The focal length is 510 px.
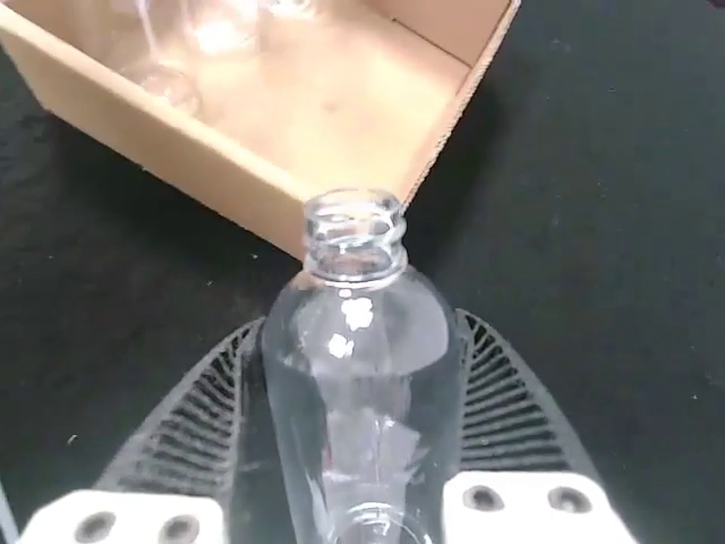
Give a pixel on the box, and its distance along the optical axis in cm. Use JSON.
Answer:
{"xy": [228, 170], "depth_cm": 17.9}

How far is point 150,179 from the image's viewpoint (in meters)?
0.222

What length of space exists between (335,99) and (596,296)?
15.5cm

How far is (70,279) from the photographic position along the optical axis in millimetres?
202

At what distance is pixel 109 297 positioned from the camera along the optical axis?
20.1 centimetres

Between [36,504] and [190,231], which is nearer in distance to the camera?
[36,504]

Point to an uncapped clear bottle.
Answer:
(360,397)

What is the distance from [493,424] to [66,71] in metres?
0.180

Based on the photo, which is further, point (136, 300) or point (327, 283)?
point (136, 300)

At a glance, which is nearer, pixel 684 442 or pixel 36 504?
pixel 36 504

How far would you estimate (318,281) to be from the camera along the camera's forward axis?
107 mm

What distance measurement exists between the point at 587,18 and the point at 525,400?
11.28 inches

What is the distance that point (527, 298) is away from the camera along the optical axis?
0.231 meters

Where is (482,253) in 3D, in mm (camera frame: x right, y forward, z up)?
(57, 236, 6)

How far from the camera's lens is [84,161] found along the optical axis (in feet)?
0.721

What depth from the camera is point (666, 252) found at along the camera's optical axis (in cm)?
25.2

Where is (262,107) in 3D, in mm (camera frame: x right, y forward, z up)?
(-45, 244, 75)

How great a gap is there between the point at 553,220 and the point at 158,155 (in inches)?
7.07

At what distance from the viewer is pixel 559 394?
218 millimetres
